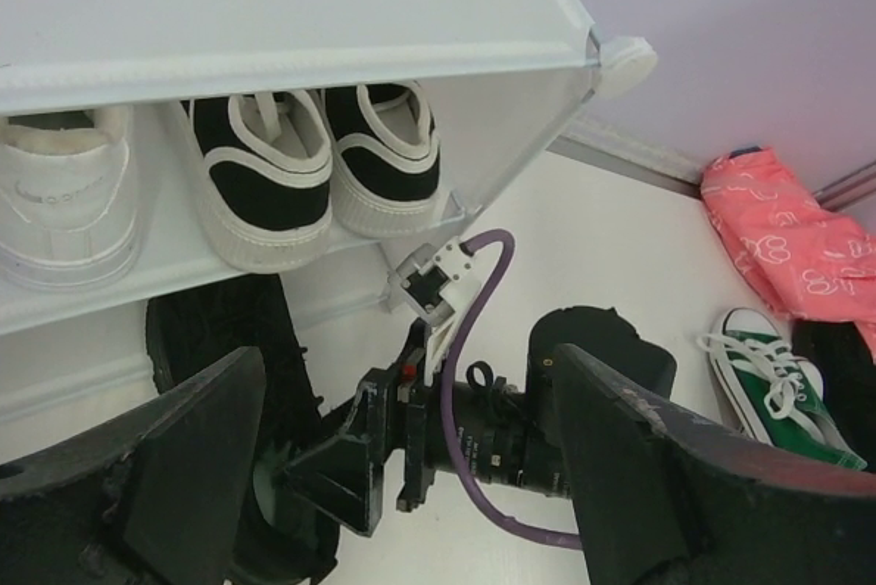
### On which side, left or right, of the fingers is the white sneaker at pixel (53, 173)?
left

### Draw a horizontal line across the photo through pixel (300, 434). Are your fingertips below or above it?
above

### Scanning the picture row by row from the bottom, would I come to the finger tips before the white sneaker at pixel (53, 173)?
yes

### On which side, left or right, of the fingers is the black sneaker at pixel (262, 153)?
left

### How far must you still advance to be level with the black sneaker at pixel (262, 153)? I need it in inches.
6.6 inches

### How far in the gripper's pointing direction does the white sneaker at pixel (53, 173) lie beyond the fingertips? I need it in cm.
10.3 centimeters

